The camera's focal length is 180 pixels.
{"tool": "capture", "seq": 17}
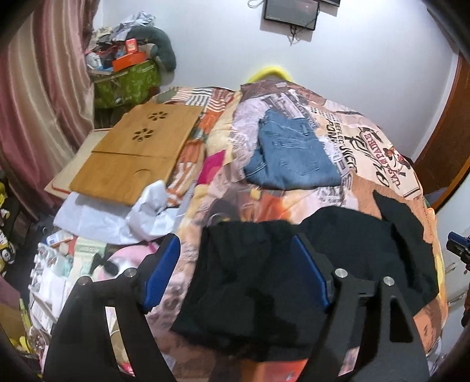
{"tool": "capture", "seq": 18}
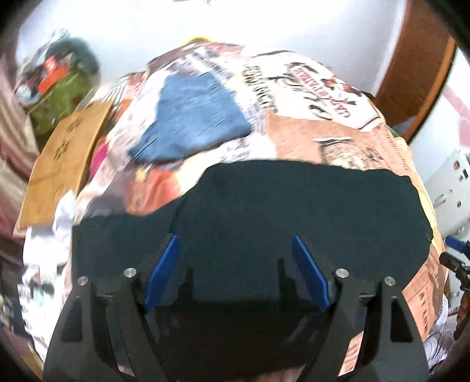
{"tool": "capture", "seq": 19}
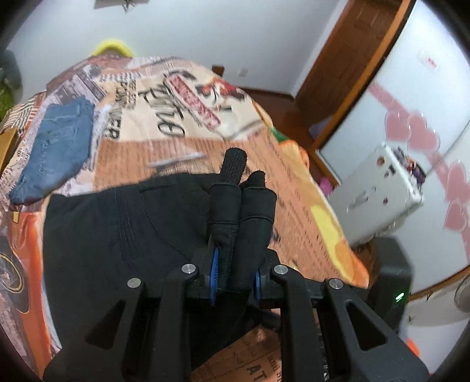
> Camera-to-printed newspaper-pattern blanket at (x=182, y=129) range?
361 mm
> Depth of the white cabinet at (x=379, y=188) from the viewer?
675 mm
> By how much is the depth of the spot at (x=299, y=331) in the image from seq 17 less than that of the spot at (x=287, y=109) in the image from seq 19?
1760 mm
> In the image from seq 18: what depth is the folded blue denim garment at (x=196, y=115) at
380 mm
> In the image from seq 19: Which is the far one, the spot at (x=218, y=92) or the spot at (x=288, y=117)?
the spot at (x=288, y=117)
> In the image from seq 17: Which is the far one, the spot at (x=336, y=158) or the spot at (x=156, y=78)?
the spot at (x=156, y=78)
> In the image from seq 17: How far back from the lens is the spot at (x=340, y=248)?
239 mm
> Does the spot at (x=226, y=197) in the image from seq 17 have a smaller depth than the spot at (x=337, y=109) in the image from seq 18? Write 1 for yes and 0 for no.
1
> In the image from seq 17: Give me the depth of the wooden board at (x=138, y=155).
465 mm
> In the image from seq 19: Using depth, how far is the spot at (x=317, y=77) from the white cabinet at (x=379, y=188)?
1662 mm
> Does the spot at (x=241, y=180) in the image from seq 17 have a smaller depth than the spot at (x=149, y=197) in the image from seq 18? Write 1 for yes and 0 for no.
0
